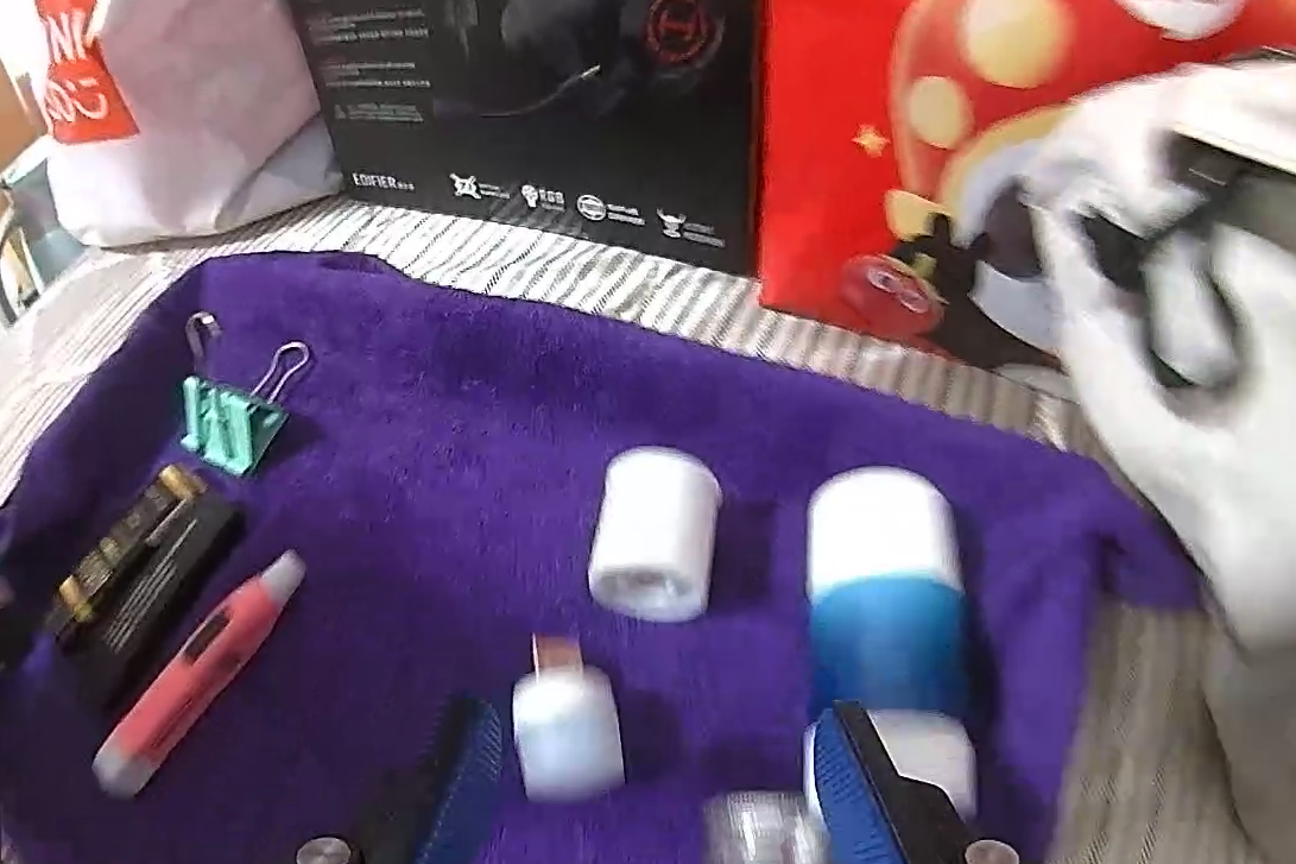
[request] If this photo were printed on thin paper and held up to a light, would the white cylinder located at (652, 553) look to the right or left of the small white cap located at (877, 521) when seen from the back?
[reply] right
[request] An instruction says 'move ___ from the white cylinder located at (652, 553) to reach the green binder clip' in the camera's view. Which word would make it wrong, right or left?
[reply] right
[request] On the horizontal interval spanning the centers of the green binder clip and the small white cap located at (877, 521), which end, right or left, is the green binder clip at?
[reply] left
